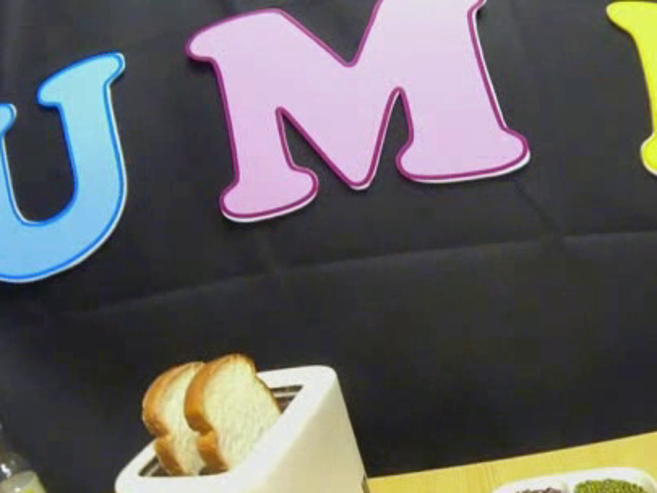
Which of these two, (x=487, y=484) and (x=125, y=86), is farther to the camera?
(x=125, y=86)

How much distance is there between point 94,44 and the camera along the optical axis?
64.0 centimetres

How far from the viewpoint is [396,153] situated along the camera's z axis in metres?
0.602

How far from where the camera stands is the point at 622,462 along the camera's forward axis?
421 millimetres

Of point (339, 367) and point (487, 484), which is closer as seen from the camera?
point (487, 484)

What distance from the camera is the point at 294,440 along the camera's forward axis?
0.344m

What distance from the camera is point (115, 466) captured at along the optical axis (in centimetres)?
63.8

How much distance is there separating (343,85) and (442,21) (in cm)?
15.9

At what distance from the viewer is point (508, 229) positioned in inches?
23.15

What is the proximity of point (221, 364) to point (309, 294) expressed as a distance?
246 millimetres

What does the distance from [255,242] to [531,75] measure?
408 millimetres

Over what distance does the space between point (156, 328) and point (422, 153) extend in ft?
1.320

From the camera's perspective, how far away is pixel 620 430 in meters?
0.569

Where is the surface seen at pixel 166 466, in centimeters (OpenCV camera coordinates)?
(-12.3, 17.3, 33.5)

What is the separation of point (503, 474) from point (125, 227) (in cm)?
55.9

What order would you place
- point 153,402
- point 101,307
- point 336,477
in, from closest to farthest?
point 153,402, point 336,477, point 101,307

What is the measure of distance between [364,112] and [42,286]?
1.591ft

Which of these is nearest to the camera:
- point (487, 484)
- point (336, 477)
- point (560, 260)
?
point (336, 477)

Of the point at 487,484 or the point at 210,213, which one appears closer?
the point at 487,484

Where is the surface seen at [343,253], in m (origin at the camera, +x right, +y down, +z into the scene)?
(0.017, 0.009, 0.608)

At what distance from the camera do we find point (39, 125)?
25.28 inches

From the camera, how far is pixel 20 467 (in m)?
0.486

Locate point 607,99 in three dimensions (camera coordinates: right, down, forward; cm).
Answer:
(33.5, -23.7, 57.5)
